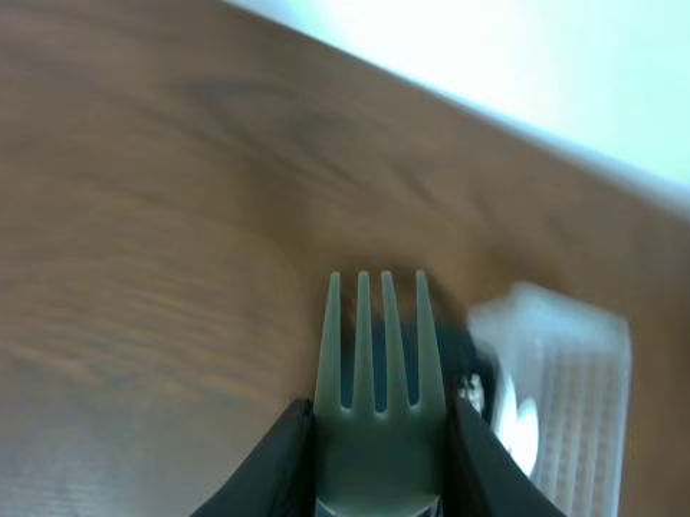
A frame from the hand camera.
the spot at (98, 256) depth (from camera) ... 14.3 inches.
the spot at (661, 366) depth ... 21.2 inches.
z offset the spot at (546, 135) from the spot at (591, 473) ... 4.0 inches.
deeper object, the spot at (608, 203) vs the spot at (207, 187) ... The spot at (608, 203).
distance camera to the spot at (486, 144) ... 20.1 inches.
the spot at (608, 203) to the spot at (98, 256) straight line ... 21.8 inches.
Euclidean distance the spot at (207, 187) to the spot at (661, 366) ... 21.7 inches.
